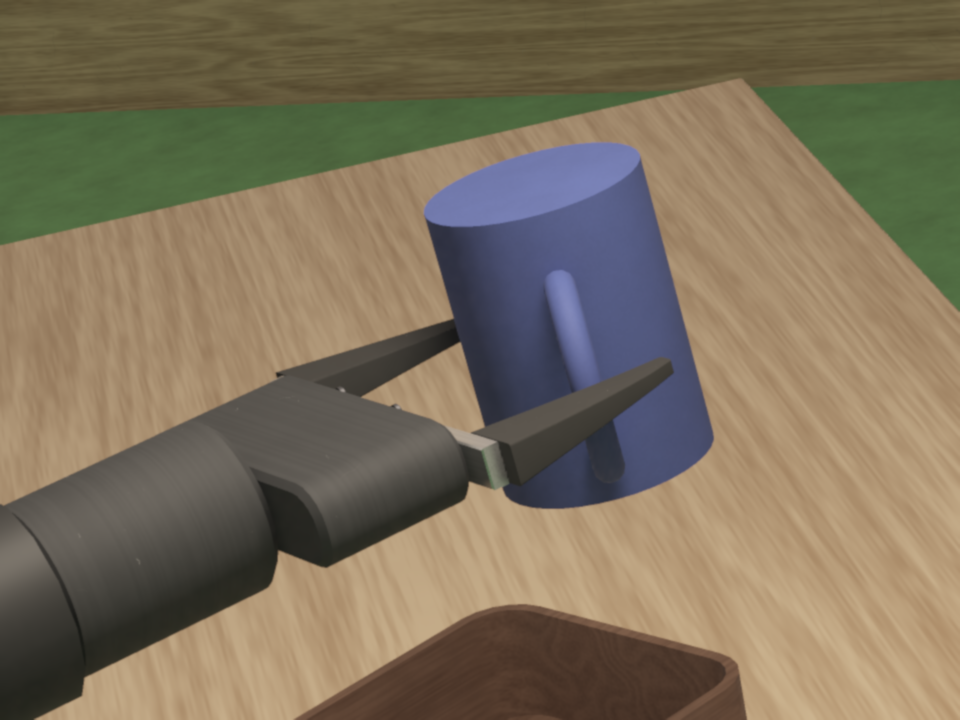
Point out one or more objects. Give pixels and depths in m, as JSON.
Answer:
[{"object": "mug", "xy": [571, 312], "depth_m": 1.121}]

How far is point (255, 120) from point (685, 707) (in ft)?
10.505

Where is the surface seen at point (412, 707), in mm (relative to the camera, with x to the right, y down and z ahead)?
(-28, 144, 1550)

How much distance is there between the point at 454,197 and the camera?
117.9 centimetres

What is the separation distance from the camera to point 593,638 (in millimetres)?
1543

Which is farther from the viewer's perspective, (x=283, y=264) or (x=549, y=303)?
(x=283, y=264)

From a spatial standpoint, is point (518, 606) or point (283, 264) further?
point (283, 264)

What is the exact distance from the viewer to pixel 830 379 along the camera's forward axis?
6.180ft

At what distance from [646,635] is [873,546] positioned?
0.662ft

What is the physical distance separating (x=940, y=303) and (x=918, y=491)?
236 mm

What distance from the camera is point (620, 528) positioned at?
175.9 cm

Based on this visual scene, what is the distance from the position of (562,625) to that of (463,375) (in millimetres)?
438

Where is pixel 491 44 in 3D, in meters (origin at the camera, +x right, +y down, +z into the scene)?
(0.014, -0.380, 4.498)

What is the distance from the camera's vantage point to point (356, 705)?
1.527 m

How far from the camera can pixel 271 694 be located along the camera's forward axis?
1.659 meters

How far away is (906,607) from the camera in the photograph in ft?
5.339

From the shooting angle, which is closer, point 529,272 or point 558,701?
point 529,272

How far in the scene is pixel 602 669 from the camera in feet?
5.075
